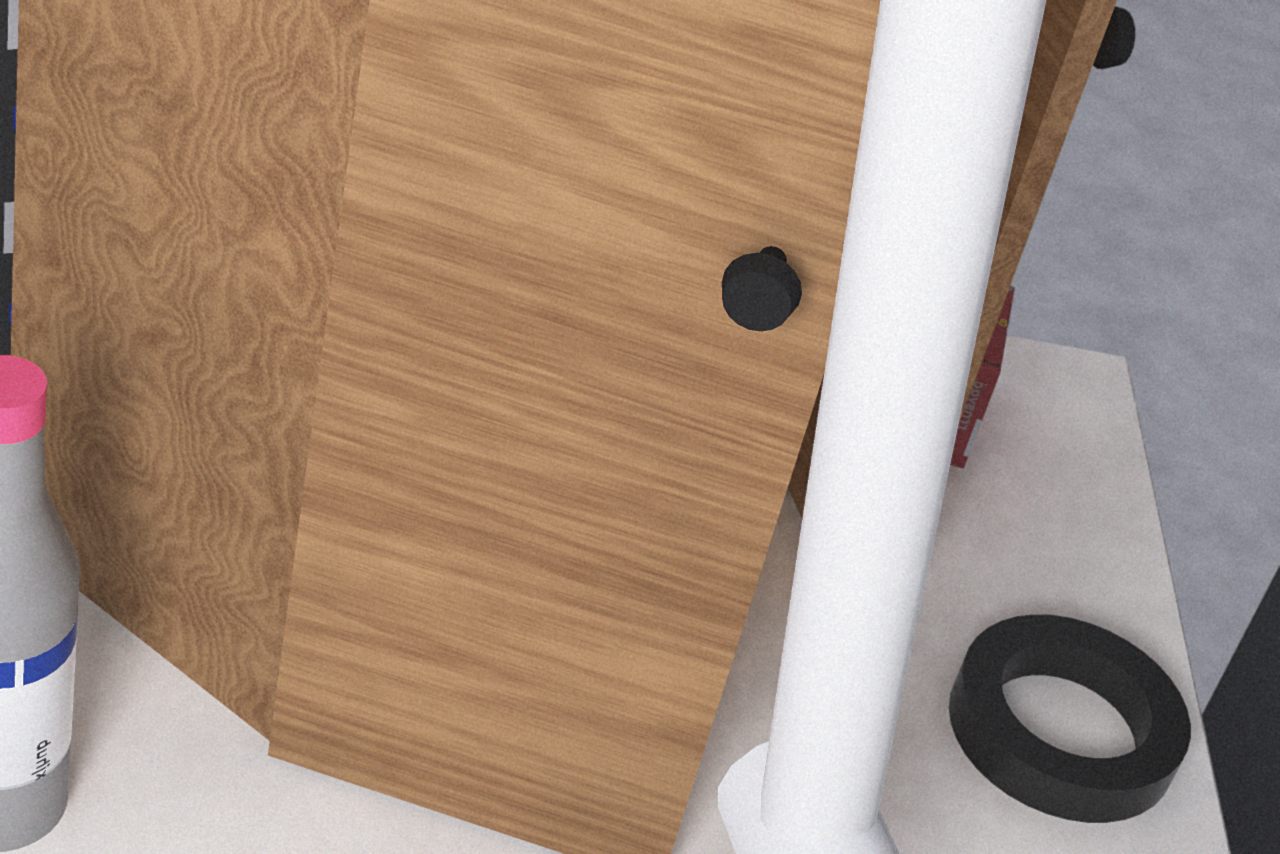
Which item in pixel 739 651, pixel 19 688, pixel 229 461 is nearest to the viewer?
pixel 19 688

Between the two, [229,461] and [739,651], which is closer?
[229,461]

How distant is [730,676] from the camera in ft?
3.605

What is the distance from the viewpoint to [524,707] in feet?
3.091

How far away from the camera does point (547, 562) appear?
2.921 ft

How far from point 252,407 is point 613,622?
17.1cm

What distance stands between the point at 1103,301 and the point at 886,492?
202.0 cm

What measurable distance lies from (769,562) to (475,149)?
43.7 centimetres

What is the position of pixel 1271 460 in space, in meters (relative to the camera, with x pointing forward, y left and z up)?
(2.424, -0.681, -0.036)

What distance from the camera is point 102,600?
1.048 meters

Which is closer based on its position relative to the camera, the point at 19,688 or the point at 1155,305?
the point at 19,688

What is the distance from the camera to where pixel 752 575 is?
0.868m

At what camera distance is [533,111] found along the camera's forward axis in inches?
30.26

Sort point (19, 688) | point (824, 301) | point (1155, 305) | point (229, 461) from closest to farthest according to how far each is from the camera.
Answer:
point (824, 301)
point (19, 688)
point (229, 461)
point (1155, 305)

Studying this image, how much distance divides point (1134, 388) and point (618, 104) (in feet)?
5.922

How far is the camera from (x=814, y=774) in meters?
0.724

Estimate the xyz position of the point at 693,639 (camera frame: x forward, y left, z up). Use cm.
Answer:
(89.6, -2.1, -8.5)

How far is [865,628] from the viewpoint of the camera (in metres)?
0.676

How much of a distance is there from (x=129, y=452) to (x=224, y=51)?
22.5cm

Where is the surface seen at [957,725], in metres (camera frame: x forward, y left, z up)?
(1.095, -0.155, -0.146)

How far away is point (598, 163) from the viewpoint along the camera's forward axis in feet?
2.542

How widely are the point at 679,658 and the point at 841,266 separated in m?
0.325
